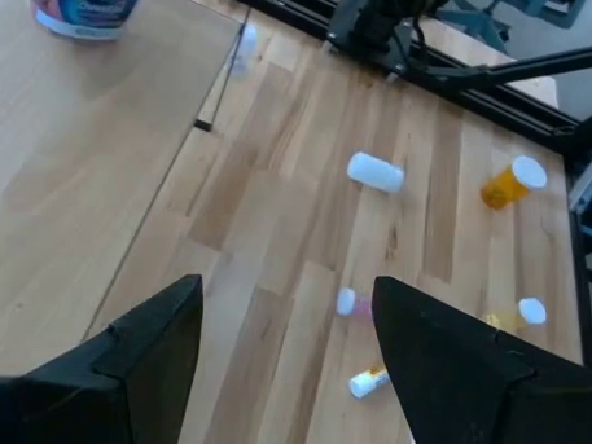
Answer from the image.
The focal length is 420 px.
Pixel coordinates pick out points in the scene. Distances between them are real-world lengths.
Q: The spot at pixel [78, 307] from the spot at pixel [113, 216], distance? A rough figure will do.
A: 0.06 m.
Q: Pick the nearer of the spot at pixel [569, 326] and the spot at pixel [42, 34].
A: The spot at pixel [42, 34].
Q: From where the camera sits, does the spot at pixel [457, 378] lie nearer than the spot at pixel [78, 307]? Reply YES or NO.
A: YES.
Q: need distance the spot at pixel [227, 92] to the spot at pixel [1, 282]
A rough figure will do.
A: 0.37 m.
